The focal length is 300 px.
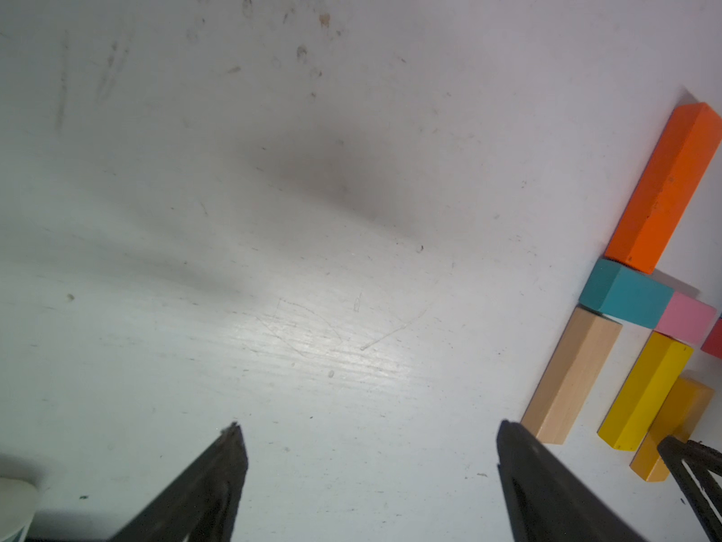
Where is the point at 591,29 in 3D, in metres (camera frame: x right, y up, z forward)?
(0.110, 0.108, 0.136)

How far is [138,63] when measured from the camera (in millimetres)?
108

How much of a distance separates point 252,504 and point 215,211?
150 mm

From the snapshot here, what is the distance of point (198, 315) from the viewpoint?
0.445 ft

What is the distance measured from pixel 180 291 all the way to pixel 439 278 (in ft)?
0.391

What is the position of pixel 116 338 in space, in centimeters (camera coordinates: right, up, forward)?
(-10.0, -2.6, 13.1)

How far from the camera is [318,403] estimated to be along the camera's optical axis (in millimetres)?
162

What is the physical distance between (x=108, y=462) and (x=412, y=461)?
6.16 inches

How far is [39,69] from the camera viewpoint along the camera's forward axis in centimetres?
10.3

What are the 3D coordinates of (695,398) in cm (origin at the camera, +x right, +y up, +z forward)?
(25.9, -9.3, 22.0)

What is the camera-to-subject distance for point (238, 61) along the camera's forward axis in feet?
0.371

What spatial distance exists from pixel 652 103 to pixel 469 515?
27.5 centimetres

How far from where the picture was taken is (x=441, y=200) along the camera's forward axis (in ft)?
0.474

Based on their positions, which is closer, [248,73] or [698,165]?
[248,73]

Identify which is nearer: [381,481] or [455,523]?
[381,481]

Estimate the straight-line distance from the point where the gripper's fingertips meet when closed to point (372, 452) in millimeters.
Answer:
99

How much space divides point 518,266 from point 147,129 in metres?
0.180

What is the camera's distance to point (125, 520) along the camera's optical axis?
0.156 metres

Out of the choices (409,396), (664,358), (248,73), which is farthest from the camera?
(664,358)

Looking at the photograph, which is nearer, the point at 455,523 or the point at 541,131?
the point at 541,131

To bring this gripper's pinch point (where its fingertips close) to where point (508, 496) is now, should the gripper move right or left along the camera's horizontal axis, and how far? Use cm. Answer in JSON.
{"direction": "right", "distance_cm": 3.9}

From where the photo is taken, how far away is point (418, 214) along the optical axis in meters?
0.144

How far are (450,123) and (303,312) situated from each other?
0.106 m

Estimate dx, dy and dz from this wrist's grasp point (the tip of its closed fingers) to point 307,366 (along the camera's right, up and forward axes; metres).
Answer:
(-0.032, 0.005, 0.059)

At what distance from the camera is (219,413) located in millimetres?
151

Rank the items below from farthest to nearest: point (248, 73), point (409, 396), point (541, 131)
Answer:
point (409, 396) → point (541, 131) → point (248, 73)

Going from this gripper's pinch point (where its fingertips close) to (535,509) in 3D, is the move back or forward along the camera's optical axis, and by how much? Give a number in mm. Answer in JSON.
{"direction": "back", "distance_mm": 19}
